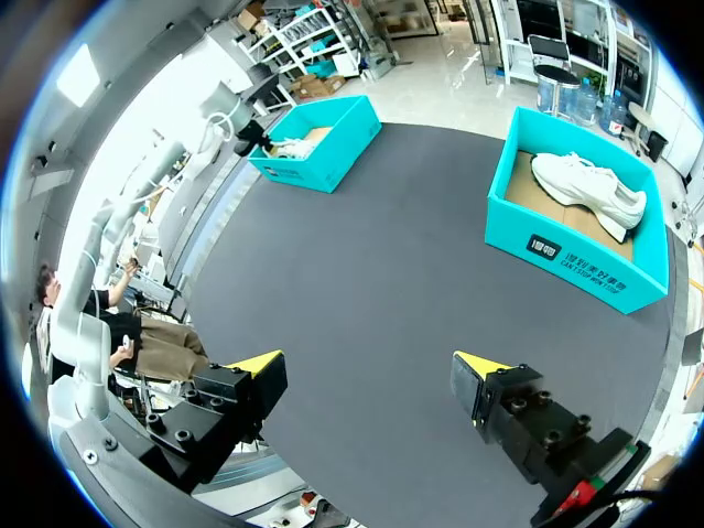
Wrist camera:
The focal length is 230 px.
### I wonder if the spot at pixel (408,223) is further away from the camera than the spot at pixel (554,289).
Yes

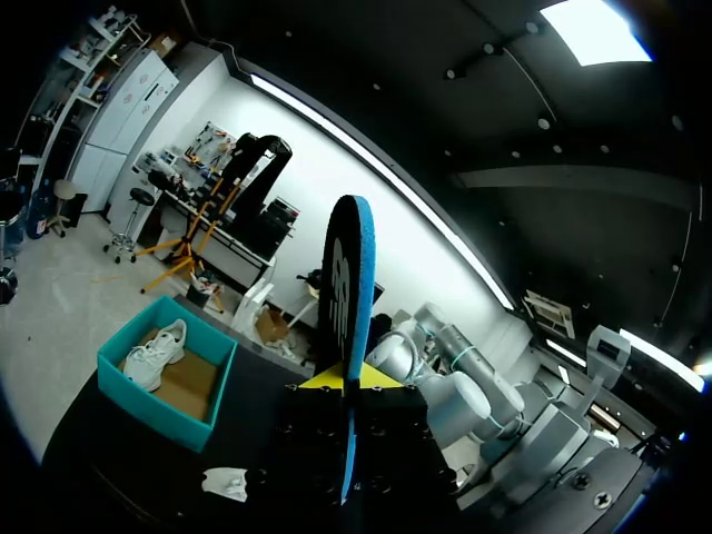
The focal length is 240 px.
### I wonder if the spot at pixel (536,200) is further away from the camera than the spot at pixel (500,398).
Yes

